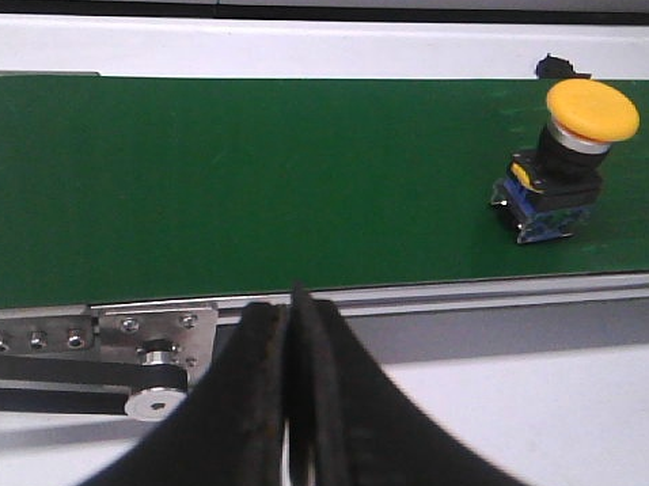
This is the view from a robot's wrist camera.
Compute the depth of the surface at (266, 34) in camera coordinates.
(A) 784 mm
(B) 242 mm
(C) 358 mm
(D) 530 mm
D
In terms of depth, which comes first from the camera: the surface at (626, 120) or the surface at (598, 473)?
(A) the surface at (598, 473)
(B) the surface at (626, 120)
B
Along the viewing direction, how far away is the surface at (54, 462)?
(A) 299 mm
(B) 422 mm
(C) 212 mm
A
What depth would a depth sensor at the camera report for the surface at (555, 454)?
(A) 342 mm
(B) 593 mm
A
